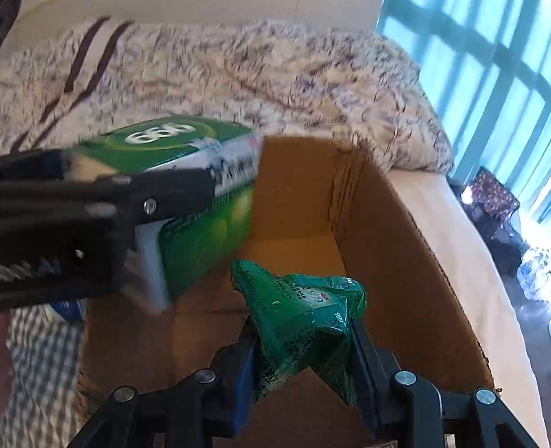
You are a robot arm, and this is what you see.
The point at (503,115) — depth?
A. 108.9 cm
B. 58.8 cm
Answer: A
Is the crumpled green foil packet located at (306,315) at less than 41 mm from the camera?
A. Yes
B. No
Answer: B
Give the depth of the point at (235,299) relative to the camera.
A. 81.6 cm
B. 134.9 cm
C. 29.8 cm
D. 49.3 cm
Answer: C
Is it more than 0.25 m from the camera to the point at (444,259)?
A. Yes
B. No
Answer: A
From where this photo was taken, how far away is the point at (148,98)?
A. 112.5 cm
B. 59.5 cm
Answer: B
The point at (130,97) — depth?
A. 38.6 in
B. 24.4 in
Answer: B
